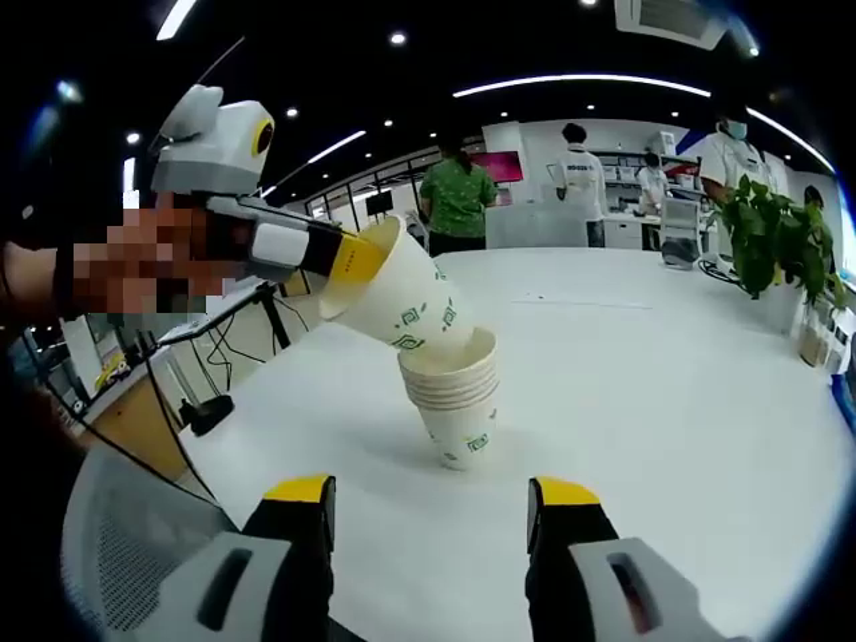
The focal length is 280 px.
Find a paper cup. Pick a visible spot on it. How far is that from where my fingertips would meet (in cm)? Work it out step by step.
Where the fingertips would meet: at (453, 455), depth ≈ 12.8 cm
Paper cup: at (462, 434), depth ≈ 21.2 cm
Ahead = object depth − fingertip depth = 21.2 − 12.8 = 8.4 cm
Right of the fingertips ≈ 1.3 cm
Down from the fingertips ≈ 1.8 cm
Straight-line distance = √(ahead² + right² + down²) = √(8.4² + 1.3² + 1.8²) = 8.7 cm
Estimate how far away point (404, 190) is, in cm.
427.1
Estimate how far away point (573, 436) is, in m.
0.233
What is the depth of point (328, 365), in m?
0.469
